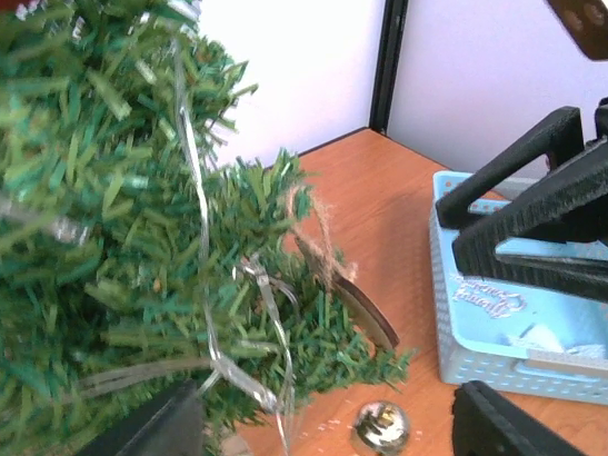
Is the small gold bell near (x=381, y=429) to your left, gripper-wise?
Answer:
no
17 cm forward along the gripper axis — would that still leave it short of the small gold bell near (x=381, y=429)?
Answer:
no
